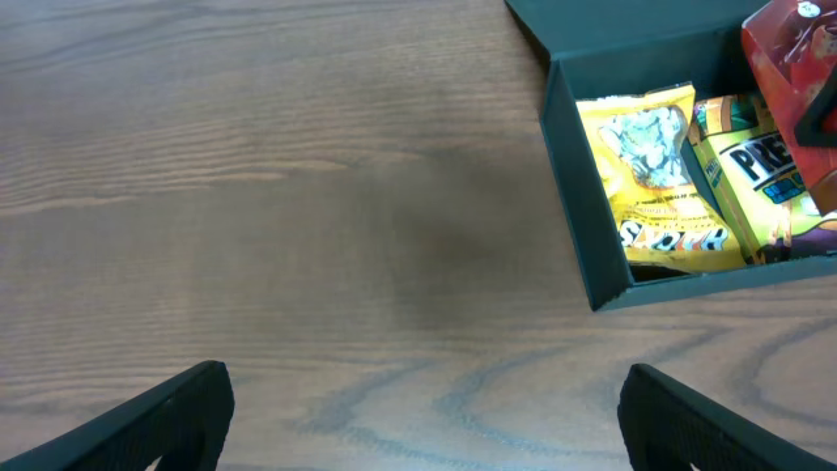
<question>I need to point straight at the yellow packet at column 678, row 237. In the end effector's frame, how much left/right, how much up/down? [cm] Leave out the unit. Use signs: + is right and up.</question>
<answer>[18.4, -6.2]</answer>
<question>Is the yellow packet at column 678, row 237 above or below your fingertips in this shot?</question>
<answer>above</answer>
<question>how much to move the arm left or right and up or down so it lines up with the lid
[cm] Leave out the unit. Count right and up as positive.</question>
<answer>[12.7, 7.4]</answer>
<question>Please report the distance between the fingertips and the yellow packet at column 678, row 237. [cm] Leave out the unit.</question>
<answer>28.0</answer>
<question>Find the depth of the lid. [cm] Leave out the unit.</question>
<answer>34.5</answer>
